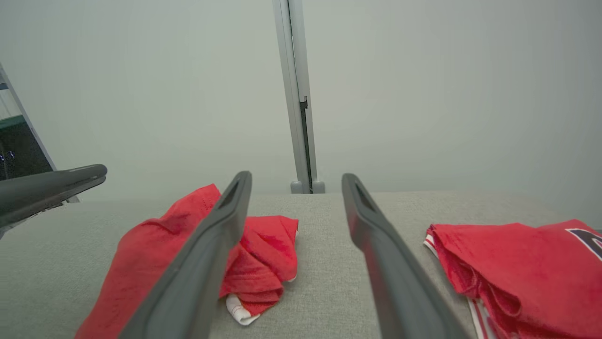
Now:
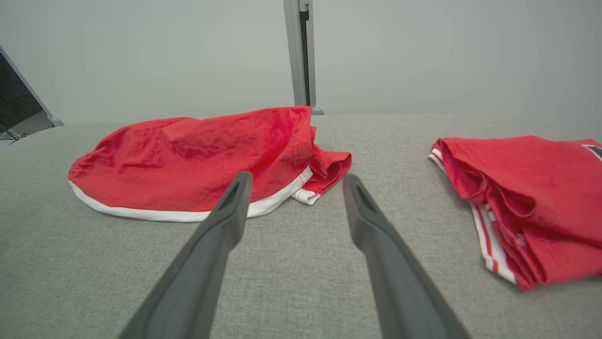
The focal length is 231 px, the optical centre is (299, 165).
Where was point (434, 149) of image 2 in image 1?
[428, 235]
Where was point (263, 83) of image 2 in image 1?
[268, 159]
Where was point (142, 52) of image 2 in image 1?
[160, 135]
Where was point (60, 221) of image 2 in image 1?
[69, 314]
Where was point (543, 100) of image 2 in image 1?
[531, 167]
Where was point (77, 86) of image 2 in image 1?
[95, 162]
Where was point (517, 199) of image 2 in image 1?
[505, 296]
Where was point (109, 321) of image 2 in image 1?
out of view
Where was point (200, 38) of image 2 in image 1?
[212, 123]
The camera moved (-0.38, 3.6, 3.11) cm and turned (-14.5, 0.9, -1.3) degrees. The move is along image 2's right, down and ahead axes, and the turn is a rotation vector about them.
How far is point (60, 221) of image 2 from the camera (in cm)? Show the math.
In image 1: (69, 314)
Lens distortion: too large to triangulate
Estimated depth ≈ 24.2 cm
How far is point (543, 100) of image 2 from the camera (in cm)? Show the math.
In image 1: (531, 167)
Lens distortion: too large to triangulate
Estimated depth ≈ 56.0 cm
